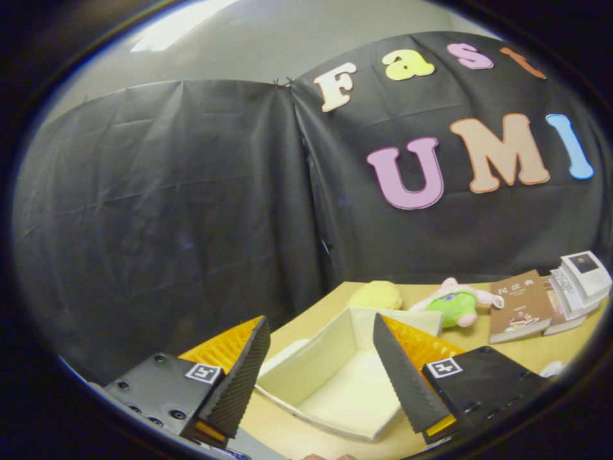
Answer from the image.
* **the spot at pixel (234, 154) camera distance (mm):** 865
* **more remote of the green-and-pink plush toy at (457, 304) and the cream fabric storage box at (318, 364):** green-and-pink plush toy
* **true distance the yellow plush at (377, 295) to the green-and-pink plush toy at (457, 304) (mm):** 238
* **closer to viewer the spot at pixel (239, 128) vs the yellow plush at (377, 295):** yellow plush at (377, 295)
* **the spot at pixel (313, 315) depth (mm):** 667
